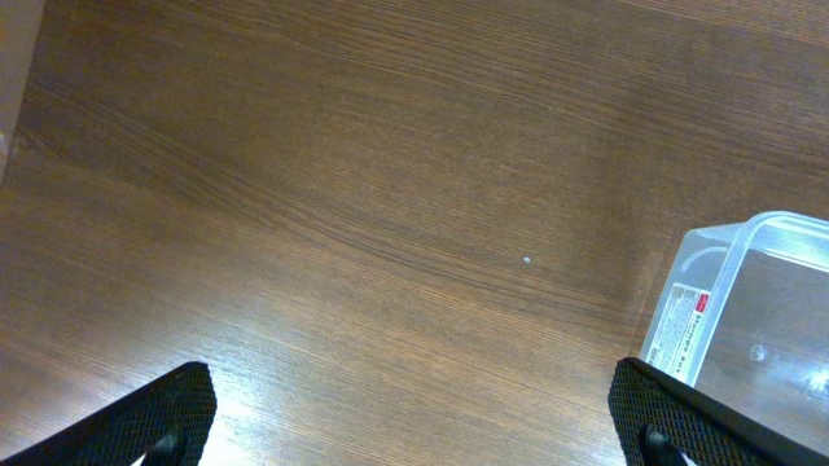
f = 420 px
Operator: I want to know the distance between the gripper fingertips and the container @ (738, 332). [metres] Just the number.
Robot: 0.365
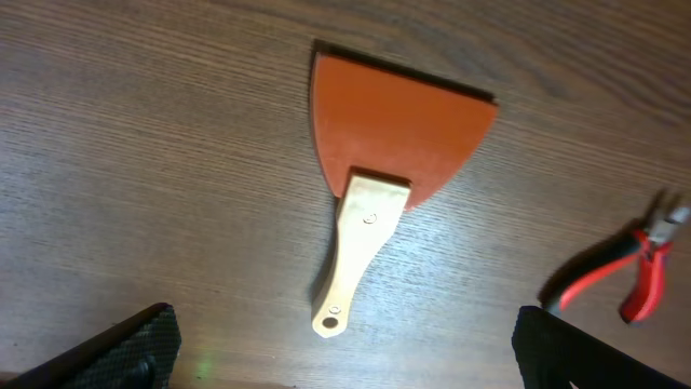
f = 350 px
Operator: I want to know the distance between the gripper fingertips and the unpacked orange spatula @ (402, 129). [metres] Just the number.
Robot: 0.115
